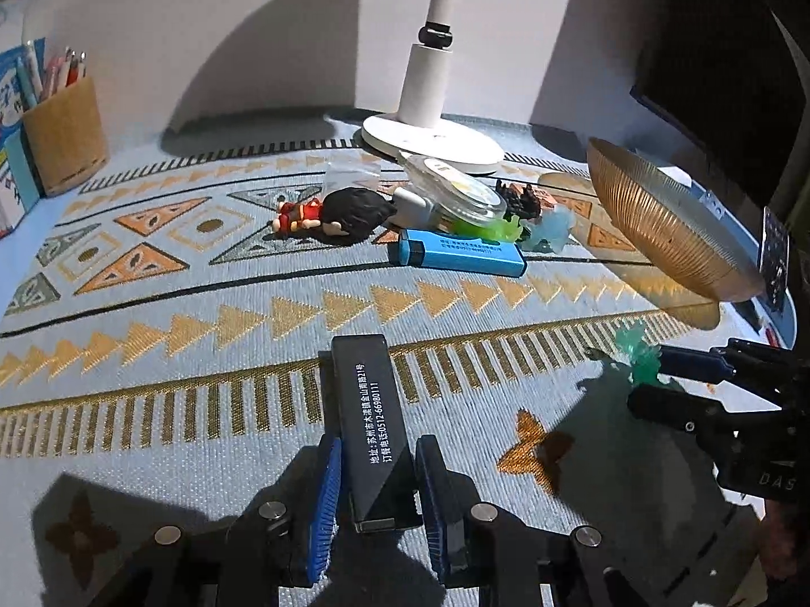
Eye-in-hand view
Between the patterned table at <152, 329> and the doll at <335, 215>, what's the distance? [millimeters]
roughly 121 mm

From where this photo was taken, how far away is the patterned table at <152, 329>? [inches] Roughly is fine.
roughly 6 in

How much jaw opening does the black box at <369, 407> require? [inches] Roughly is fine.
roughly 1 in

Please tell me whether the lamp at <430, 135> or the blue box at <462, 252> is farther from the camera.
the lamp

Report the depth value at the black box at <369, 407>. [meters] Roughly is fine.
roughly 0.13 m

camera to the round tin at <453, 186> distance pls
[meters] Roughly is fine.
roughly 0.19 m

